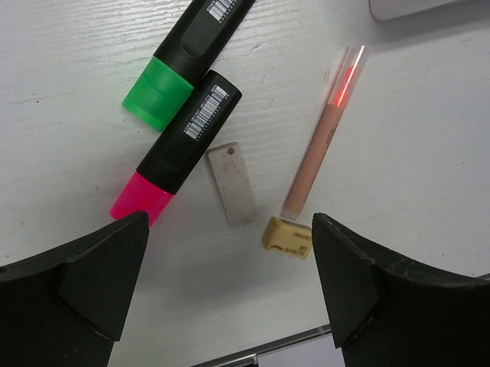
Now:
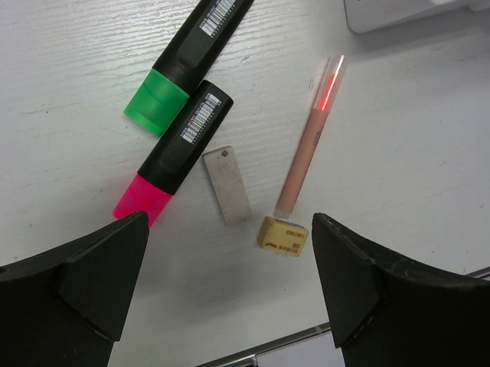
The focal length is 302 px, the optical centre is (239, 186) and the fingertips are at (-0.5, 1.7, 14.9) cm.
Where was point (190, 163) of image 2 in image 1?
[193, 161]
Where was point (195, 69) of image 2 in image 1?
[201, 58]
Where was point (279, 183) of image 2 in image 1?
[287, 183]
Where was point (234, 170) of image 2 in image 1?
[240, 169]
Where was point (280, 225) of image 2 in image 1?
[287, 226]
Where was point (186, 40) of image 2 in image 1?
[191, 24]
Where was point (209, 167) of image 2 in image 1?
[213, 164]
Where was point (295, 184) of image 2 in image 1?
[304, 184]
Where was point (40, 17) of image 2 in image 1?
out of view
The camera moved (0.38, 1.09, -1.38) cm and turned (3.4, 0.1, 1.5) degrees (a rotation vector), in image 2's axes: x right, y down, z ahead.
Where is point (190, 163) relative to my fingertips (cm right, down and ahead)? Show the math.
Match in image 1: (193, 161)
Lens distortion: small
Without the rotation = (193, 161) rotated by (-3.4, -0.1, -1.5) degrees = (192, 180)
Parallax in y = 180 − 163 = 17 px
Pixels from centre = 180 − 186 = -6 px
Depth = (focal length × move down − pixels from centre × move ahead) ÷ parallax = (302 × 1.09 − (-6) × (-1.38)) ÷ 17 = (329.18 − 8.28) ÷ 17 = 320.9 ÷ 17 = 18.9 cm
Right of the camera = (x − centre x) × depth ÷ focal length = (190 − 239) × 18.9 ÷ 302 = -3.1 cm
Down from the camera = (y − centre y) × depth ÷ focal length = (163 − 186) × 18.9 ÷ 302 = -1.4 cm
Offset = (right, down, depth) − fingertips = (-3.1, -1.4, 18.9) − (-0.5, 1.7, 14.9) = (-2.6, -3.1, 4.0) cm
Between the fingers? no
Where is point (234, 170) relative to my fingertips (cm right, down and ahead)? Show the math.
Match in image 1: (240, 169)
Lens distortion: small
Without the rotation = (240, 169) rotated by (-3.4, -0.1, -1.5) degrees = (239, 187)
Parallax in y = 187 − 170 = 17 px
Pixels from centre = 187 − 186 = 1 px
Depth = (focal length × move down − pixels from centre × move ahead) ÷ parallax = (302 × 1.09 − 1 × (-1.38)) ÷ 17 = (329.18 − (-1.38)) ÷ 17 = 330.56 ÷ 17 = 19.4 cm
Right of the camera = (x − centre x) × depth ÷ focal length = (234 − 239) × 19.4 ÷ 302 = -0.3 cm
Down from the camera = (y − centre y) × depth ÷ focal length = (170 − 186) × 19.4 ÷ 302 = -1.0 cm
Offset = (right, down, depth) − fingertips = (-0.3, -1.0, 19.4) − (-0.5, 1.7, 14.9) = (0.2, -2.7, 4.5) cm
Between the fingers? no
